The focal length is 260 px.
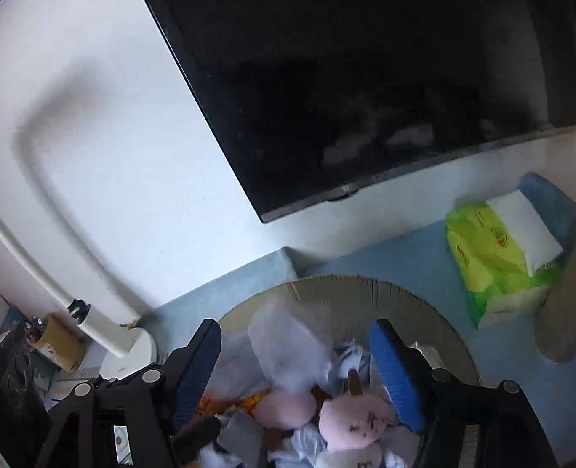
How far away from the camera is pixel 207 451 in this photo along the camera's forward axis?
0.124 meters

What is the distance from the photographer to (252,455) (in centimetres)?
13.1

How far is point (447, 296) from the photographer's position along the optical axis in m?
0.244

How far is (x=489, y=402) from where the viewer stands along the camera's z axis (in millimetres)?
46

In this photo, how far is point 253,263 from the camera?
0.349m

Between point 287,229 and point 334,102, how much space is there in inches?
7.67

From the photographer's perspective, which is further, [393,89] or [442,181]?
[442,181]

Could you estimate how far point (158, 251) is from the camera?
329 millimetres

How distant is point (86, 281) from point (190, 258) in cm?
22.5

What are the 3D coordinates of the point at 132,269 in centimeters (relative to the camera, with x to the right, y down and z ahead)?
(-23.8, 5.1, 34.5)

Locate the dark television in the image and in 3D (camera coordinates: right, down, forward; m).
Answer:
(375, 84), at (0.055, -0.097, 0.140)

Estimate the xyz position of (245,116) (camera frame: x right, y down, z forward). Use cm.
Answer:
(-2.7, -7.4, 15.1)

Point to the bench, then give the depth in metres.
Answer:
(396, 252), 0.319 metres

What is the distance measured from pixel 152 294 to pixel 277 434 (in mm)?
315

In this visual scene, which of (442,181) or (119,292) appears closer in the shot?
(442,181)

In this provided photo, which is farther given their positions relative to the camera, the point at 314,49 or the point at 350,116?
the point at 350,116

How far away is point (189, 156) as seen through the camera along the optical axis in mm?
260

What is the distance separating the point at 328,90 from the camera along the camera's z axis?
0.143 metres

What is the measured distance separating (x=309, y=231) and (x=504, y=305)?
0.242 m

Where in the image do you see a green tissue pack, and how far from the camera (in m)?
(497, 256), 0.191 m
